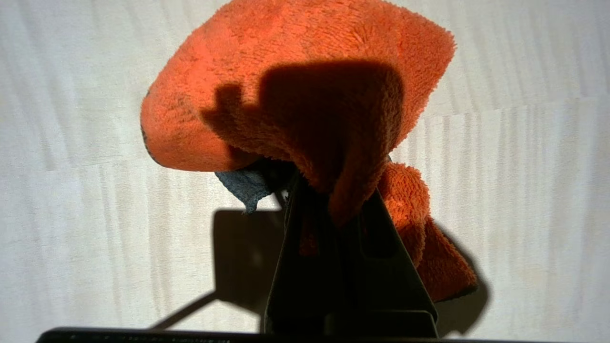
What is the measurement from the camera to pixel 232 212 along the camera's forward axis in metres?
0.166

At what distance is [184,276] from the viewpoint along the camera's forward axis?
16.8 centimetres

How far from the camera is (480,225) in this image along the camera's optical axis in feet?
0.587

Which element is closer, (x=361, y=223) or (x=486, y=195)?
(x=361, y=223)

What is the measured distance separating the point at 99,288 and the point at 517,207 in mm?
237

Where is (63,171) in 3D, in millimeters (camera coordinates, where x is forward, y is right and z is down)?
(157, -123, -2)

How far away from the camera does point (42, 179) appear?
157 millimetres

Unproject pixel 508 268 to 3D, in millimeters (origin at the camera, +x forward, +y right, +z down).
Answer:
(183, 120, 55)

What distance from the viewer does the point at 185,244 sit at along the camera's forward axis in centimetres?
16.6

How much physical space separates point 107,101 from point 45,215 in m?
0.068

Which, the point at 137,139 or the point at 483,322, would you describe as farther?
the point at 483,322

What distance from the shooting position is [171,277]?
0.549 feet

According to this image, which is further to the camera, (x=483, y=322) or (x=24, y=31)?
(x=483, y=322)

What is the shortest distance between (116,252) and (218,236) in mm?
54

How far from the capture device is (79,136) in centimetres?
15.6

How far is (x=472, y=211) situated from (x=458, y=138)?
0.141 ft

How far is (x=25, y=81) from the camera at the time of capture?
151 mm
